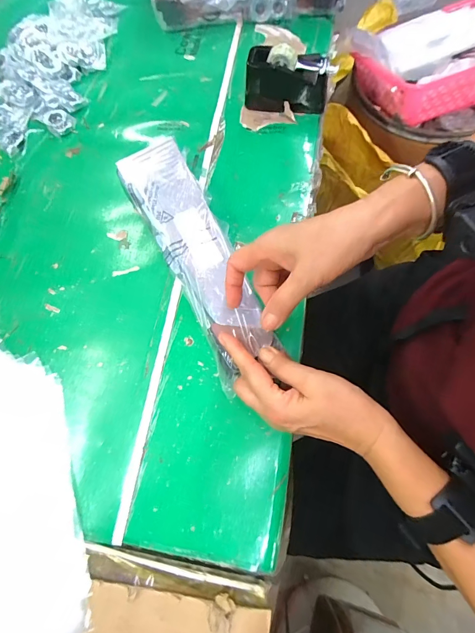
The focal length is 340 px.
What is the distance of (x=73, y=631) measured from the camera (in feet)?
0.994

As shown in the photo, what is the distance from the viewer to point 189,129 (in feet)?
1.668

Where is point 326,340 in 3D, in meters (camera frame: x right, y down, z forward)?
(0.117, 0.031, 0.446)

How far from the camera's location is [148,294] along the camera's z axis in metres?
0.424

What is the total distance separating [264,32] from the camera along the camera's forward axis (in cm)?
55.7

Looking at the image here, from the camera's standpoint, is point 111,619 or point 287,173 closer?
point 111,619

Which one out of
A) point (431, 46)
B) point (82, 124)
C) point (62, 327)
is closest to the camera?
point (62, 327)

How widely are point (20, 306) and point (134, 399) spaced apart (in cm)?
19.4

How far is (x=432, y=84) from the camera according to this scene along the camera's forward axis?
23.85 inches

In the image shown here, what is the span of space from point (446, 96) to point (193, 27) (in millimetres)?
476

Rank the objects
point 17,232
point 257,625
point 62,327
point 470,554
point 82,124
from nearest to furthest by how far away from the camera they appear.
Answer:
point 470,554 < point 257,625 < point 62,327 < point 17,232 < point 82,124

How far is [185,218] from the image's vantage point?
0.398 m

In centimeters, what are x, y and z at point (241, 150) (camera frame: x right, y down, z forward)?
(0.6, -23.9, 49.4)

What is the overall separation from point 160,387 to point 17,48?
1.992 feet

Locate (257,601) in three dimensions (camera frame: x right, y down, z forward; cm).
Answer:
(1.8, 25.4, 30.3)

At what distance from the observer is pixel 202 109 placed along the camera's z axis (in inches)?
20.40

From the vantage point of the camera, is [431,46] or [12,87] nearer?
[12,87]

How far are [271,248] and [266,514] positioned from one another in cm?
25.6

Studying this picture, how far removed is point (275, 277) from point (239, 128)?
0.287 metres

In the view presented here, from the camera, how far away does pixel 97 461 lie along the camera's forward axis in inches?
14.35

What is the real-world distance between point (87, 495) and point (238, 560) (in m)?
0.165

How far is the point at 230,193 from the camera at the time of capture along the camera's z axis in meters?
0.472

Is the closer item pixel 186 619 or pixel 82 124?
pixel 186 619
